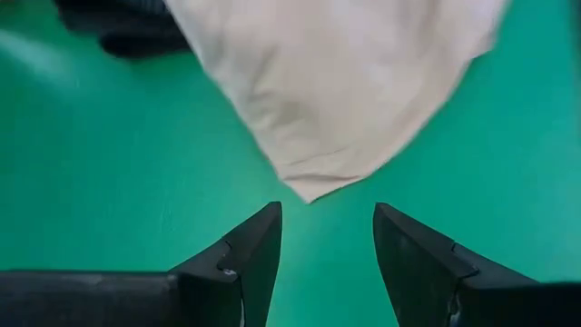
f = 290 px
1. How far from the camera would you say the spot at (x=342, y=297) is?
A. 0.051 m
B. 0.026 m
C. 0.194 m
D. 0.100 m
C. 0.194 m
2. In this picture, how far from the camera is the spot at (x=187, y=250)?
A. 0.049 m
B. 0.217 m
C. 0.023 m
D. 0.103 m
B. 0.217 m
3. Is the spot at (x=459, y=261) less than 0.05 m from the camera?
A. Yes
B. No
B. No
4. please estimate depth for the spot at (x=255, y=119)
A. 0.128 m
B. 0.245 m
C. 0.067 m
B. 0.245 m
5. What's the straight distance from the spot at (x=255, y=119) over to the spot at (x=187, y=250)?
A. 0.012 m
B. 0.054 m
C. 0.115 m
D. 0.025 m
C. 0.115 m
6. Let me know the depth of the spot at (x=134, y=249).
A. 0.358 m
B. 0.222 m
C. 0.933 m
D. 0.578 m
B. 0.222 m
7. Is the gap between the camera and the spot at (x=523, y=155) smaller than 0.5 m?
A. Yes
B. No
A. Yes
